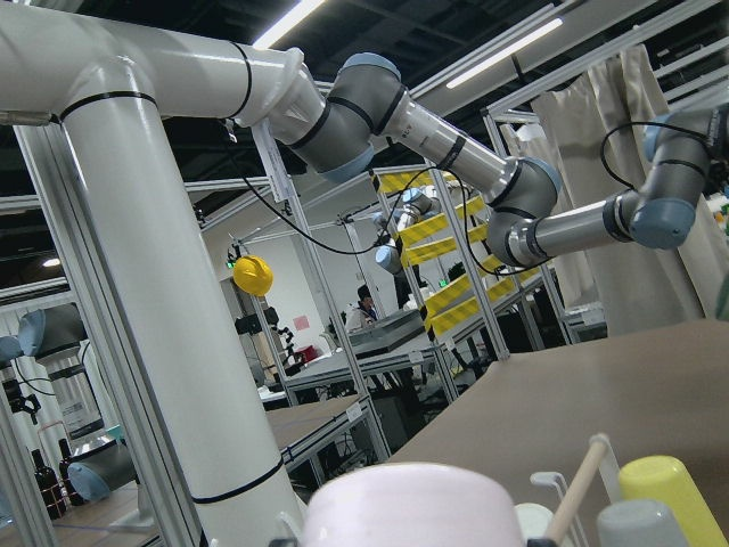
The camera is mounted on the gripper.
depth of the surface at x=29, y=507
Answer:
I'd say 1.151 meters.
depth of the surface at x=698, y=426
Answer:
I'd say 0.847 meters.
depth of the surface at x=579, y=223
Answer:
I'd say 0.893 meters.
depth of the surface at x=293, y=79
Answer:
I'd say 0.893 meters.
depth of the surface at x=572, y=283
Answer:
I'd say 2.497 meters.
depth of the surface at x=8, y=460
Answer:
I'd say 1.142 meters.
